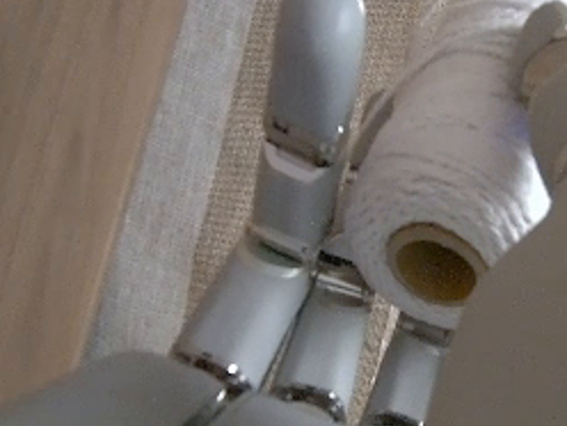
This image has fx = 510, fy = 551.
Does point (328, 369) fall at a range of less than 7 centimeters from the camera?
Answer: no
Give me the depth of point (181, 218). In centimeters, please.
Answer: roughly 41.8 centimeters
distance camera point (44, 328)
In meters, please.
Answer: roughly 0.376 meters
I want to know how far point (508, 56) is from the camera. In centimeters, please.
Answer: roughly 11.1 centimeters
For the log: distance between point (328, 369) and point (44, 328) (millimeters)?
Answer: roughly 306 millimeters
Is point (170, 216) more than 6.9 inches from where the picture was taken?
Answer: yes
